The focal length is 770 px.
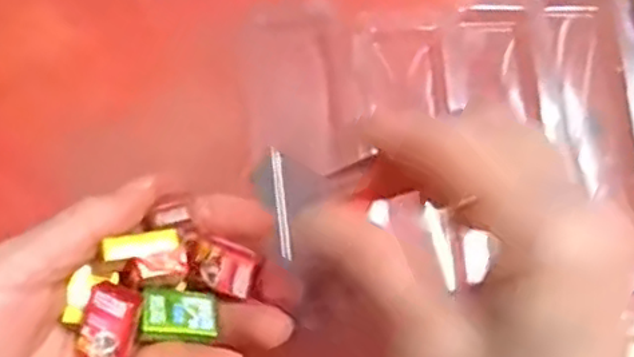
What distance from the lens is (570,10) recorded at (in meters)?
0.34

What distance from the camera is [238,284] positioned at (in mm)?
258

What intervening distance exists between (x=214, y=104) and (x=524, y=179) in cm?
17.0

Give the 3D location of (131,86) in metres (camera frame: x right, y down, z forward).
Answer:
(-0.079, -0.039, 0.323)

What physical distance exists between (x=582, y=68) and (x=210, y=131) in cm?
16.1

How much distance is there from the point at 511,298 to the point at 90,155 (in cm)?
19.8

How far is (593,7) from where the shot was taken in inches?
13.28

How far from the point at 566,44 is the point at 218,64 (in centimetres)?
15.1

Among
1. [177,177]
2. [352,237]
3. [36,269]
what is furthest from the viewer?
[177,177]

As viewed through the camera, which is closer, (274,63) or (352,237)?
(352,237)

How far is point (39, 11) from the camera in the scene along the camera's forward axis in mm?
329

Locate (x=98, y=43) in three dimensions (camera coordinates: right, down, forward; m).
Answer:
(-0.094, -0.058, 0.328)

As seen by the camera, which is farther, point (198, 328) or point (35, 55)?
point (35, 55)

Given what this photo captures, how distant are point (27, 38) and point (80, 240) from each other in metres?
0.12

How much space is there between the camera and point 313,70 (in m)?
0.33

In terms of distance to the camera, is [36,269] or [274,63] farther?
[274,63]

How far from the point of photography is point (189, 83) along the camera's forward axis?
32.4 centimetres

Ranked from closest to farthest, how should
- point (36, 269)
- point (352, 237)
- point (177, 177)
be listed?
point (352, 237) < point (36, 269) < point (177, 177)

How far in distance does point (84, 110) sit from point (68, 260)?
0.09 metres

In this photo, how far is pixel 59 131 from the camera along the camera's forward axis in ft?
1.04

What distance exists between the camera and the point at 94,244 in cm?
24.9

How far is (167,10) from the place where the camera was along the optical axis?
0.34 m

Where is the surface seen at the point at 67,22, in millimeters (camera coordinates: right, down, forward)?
(-108, -68, 329)
